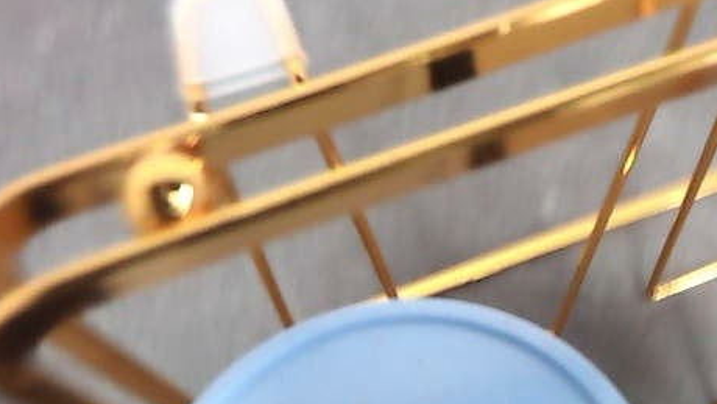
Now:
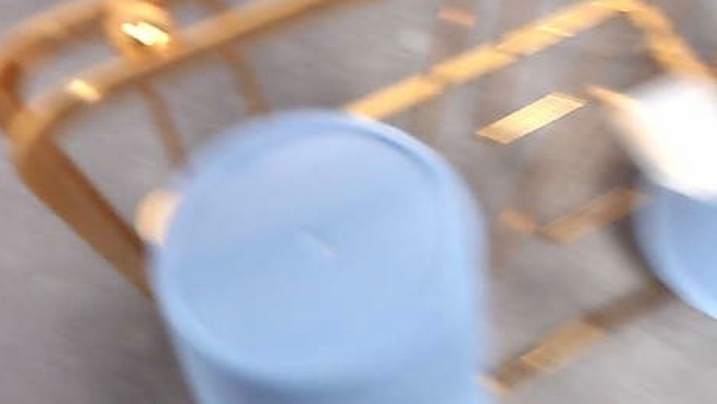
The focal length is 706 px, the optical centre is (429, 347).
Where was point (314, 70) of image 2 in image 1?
[459, 222]
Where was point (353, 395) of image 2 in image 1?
out of view
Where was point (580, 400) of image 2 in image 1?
out of view
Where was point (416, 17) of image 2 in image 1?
[578, 164]
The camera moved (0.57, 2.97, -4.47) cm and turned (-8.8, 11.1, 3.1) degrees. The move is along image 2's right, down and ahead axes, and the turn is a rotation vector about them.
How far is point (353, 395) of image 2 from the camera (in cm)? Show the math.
In image 1: out of view, so can't triangulate
Estimated depth ≈ 13.1 cm
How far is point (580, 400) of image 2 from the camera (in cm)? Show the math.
In image 1: out of view, so can't triangulate
Estimated depth ≈ 27.8 cm
